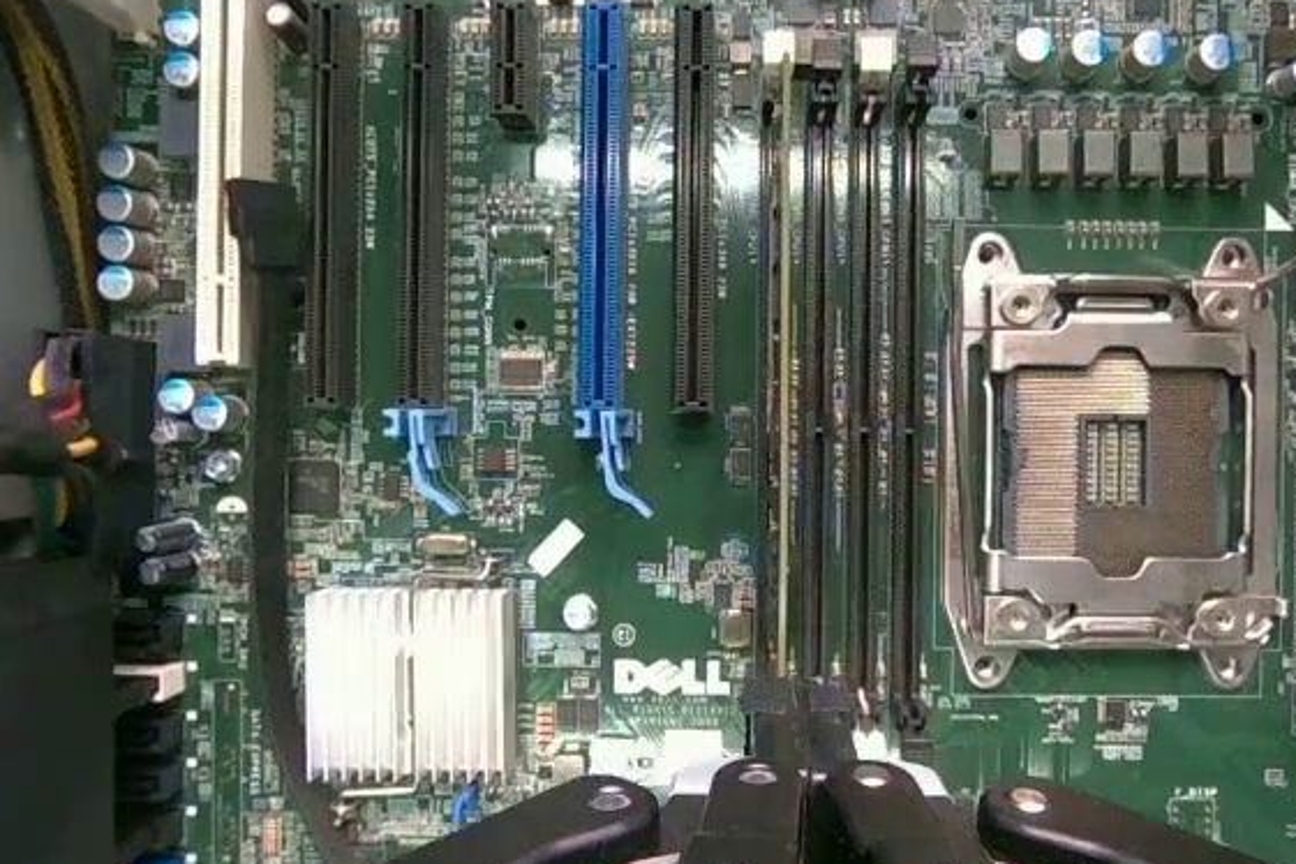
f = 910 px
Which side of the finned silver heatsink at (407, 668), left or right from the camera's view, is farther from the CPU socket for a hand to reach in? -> left
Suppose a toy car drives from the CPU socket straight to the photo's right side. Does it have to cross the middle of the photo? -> no
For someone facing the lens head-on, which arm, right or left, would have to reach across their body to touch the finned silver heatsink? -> left
